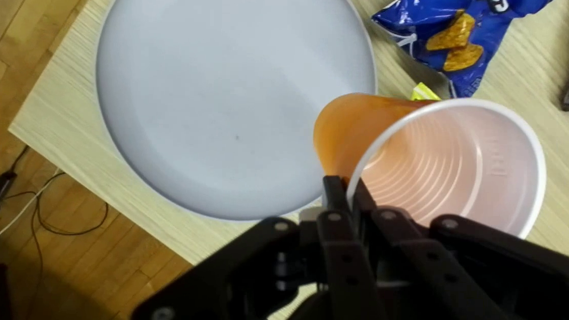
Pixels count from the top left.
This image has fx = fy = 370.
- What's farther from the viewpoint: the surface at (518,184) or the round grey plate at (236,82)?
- The more distant is the round grey plate at (236,82).
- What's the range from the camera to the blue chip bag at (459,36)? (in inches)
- Depth: 11.6 in.
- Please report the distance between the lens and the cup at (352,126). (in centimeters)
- That's 18.1 cm.
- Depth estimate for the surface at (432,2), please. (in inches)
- Approximately 11.5 in.
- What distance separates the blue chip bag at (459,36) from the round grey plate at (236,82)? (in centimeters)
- It's about 19.3 cm.
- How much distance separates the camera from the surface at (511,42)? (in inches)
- Close to 13.3 in.
